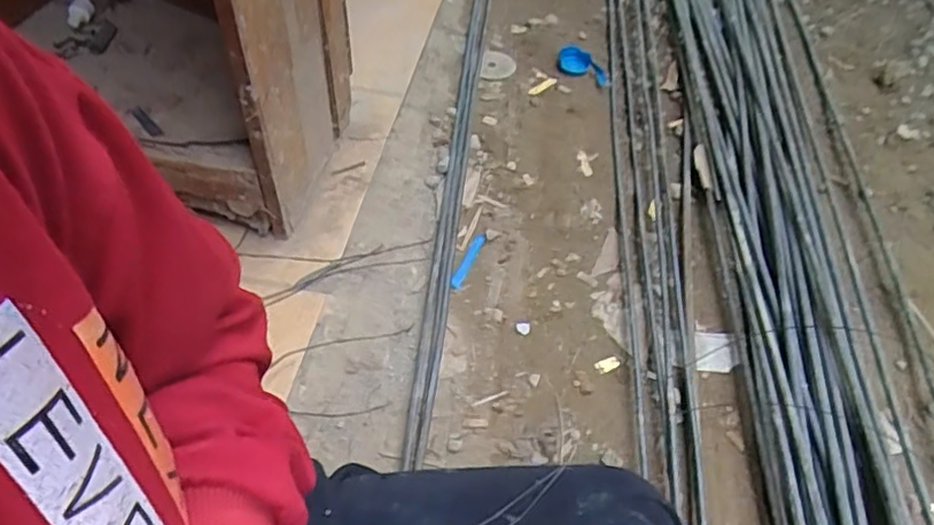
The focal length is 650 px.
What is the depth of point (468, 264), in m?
0.85
